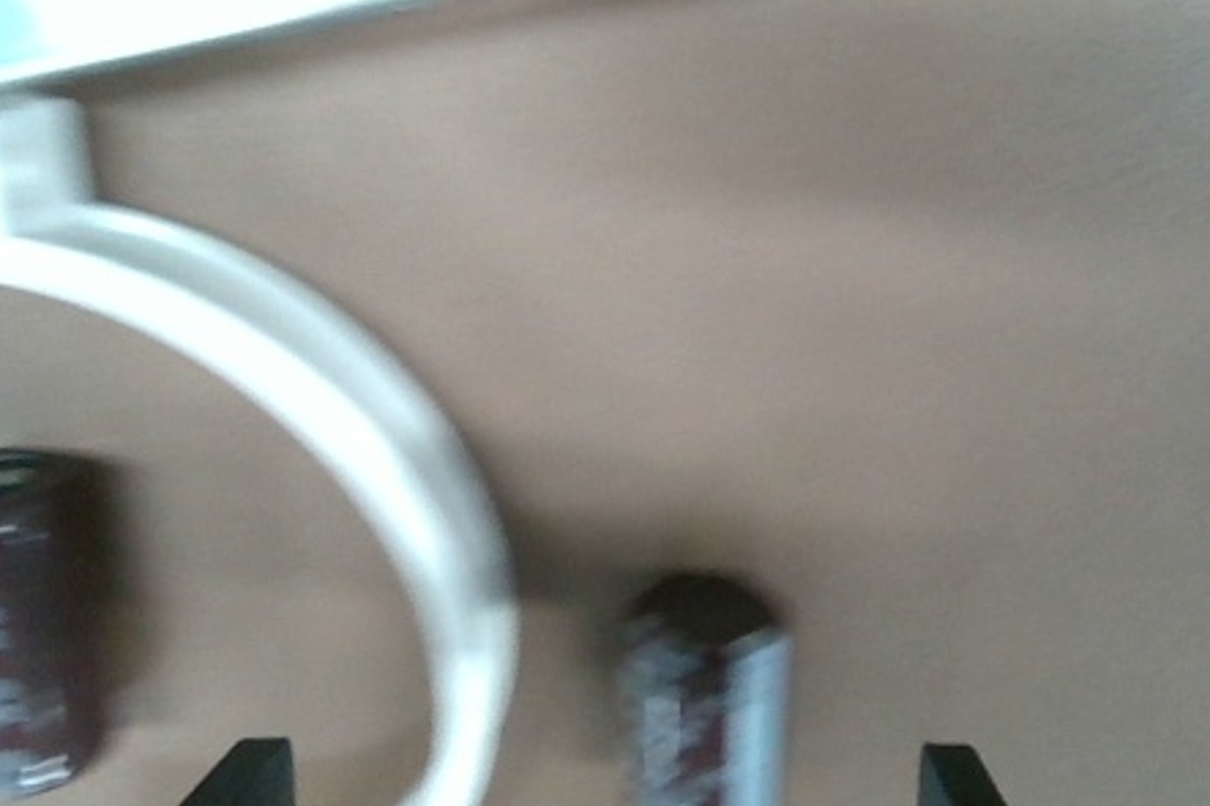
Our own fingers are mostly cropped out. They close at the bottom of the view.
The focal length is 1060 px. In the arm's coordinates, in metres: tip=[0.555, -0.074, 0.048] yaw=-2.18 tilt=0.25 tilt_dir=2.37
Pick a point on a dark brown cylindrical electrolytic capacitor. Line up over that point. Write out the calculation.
Dark brown cylindrical electrolytic capacitor: at (708, 648)
Going straight down, the gripper lands at: (621, 689)
Error right in the picture: about 0.016 m
Error up in the picture: about 0.011 m
Picture right, in the arm's axes = (cos(yaw), sin(yaw)) = (cos(-2.18), sin(-2.18)) = (-0.572, -0.820)
Picture up, in the arm's axes = (-sin(yaw), cos(yaw)) = (0.820, -0.572)
Move = error right * picture right + error up * picture up = 0.016 * (-0.572, -0.820) + 0.011 * (0.820, -0.572) = (0.000, -0.019) m
Goal = tip + move = (0.555, -0.074) + (0.000, -0.019) = (0.555, -0.093) m
Length of the move = sqrt(0.000^2 + (-0.019)^2) = 0.019 m
Lined up before the move (within 0.02 m)? 0.019 < 0.02, so yes
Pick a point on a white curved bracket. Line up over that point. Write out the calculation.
White curved bracket: at (17, 222)
Going straight down, the gripper lands at: (621, 689)
Error right in the picture: about -0.095 m
Error up in the picture: about 0.085 m
Picture right, in the arm's axes = (cos(yaw), sin(yaw)) = (cos(-2.18), sin(-2.18)) = (-0.572, -0.820)
Picture up, in the arm's axes = (-sin(yaw), cos(yaw)) = (0.820, -0.572)
Move = error right * picture right + error up * picture up = -0.095 * (-0.572, -0.820) + 0.085 * (0.820, -0.572) = (0.124, 0.029) m
Goal = tip + move = (0.555, -0.074) + (0.124, 0.029) = (0.679, -0.045) m
Length of the move = sqrt(0.124^2 + 0.029^2) = 0.127 m
Lined up before the move (within 0.02 m)? 0.127 >= 0.02, so no
